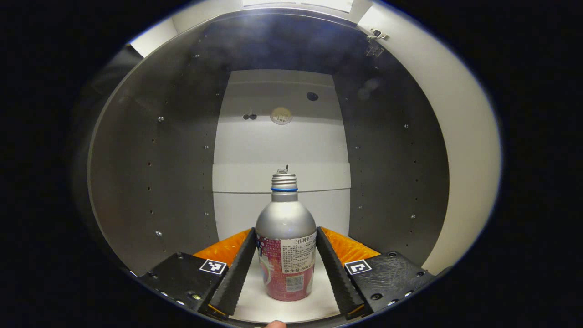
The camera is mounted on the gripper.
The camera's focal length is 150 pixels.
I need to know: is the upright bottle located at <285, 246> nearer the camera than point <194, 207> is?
Yep.
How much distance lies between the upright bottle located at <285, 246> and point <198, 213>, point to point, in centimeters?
21.4cm.
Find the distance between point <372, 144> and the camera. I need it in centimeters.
25.4cm.
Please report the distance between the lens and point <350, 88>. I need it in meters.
0.307m.
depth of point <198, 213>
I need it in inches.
8.9in.
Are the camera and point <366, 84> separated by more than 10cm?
Yep.
